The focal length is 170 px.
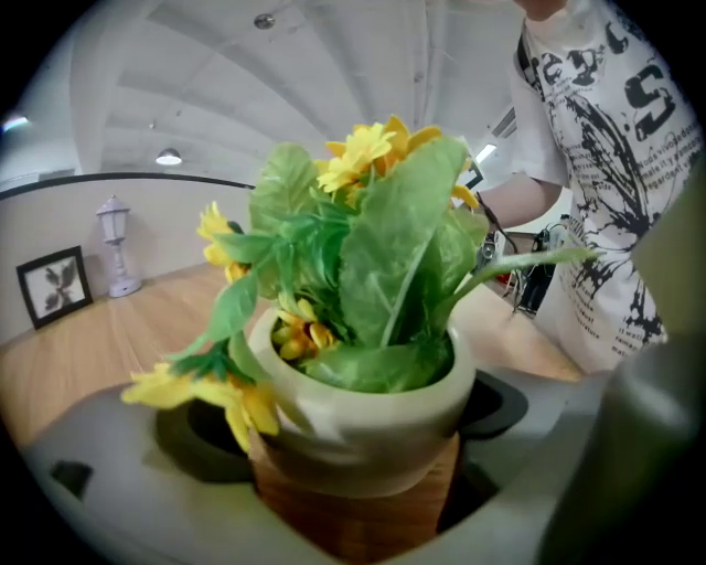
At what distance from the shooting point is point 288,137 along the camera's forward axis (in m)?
3.648

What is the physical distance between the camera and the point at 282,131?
339.5cm

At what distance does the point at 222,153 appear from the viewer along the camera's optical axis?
11.039ft

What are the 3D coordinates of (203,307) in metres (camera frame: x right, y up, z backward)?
(-0.218, -0.039, -0.190)

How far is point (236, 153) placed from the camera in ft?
12.148

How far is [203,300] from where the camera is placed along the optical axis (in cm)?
20.6

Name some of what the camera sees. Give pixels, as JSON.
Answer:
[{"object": "green leaves", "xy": [385, 254]}, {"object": "stiff-looking cream-and-brown flowerpot", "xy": [364, 430]}]

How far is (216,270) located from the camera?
0.342m

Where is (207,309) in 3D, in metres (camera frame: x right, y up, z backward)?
(-0.204, -0.041, -0.186)

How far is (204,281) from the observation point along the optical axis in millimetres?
271

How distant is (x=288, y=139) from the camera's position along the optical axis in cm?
373.7
